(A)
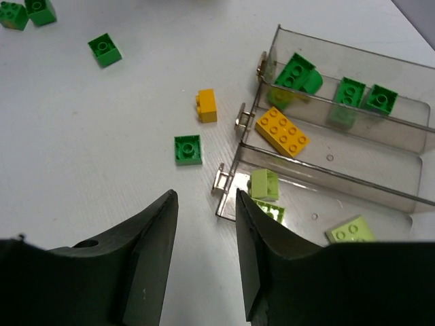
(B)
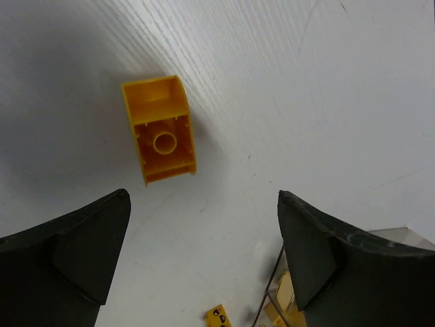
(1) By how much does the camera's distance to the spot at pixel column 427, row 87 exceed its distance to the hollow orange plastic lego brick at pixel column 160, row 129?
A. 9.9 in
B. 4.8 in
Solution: B
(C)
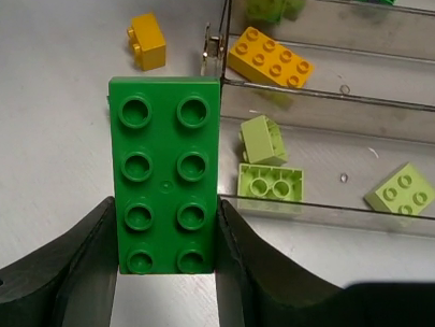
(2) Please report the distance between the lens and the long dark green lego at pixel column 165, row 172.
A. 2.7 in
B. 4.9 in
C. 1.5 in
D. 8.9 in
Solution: B
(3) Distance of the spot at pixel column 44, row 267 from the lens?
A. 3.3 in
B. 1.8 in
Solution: A
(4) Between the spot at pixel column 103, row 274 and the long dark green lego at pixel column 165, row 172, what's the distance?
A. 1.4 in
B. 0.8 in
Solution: A
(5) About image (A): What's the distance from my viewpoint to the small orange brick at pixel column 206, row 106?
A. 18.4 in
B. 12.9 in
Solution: B
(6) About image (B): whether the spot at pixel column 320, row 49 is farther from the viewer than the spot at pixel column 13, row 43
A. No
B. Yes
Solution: B
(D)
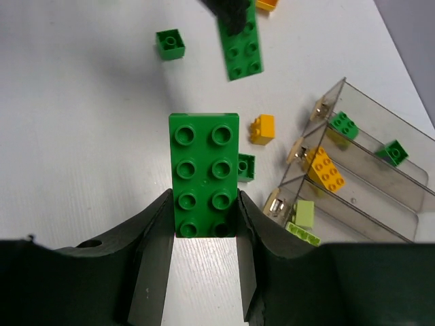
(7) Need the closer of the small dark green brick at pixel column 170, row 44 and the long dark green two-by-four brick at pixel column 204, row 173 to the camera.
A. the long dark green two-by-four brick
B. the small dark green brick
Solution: A
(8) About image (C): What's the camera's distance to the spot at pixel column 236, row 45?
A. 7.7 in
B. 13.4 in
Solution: B
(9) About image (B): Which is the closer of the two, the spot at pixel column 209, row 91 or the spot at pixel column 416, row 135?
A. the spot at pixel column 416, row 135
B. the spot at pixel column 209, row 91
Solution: B
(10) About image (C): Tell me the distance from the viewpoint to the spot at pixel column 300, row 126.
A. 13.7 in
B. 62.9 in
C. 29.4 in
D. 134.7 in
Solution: A
